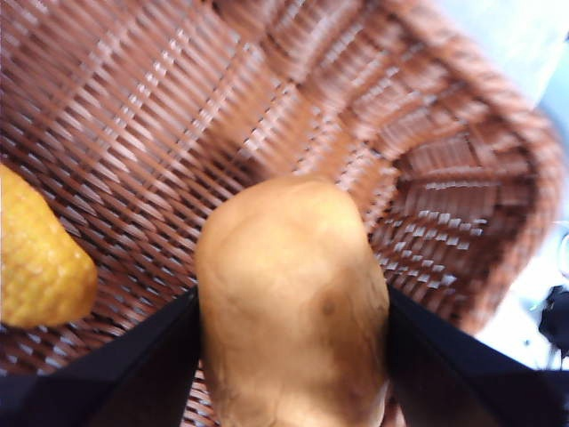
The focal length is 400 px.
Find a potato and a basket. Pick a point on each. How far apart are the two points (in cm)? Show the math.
Potato: at (293, 303), depth ≈ 10.9 cm
Basket: at (134, 133), depth ≈ 19.0 cm
Gap across the image ≈ 9.6 cm
Depth gap = 19.0 − 10.9 = 8.1 cm
Straight-line distance = √(gap across the image² + depth gap²) = √(9.6² + 8.1²) = 12.6 cm
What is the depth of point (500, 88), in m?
0.173
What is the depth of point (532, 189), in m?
0.182
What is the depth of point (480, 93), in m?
0.176
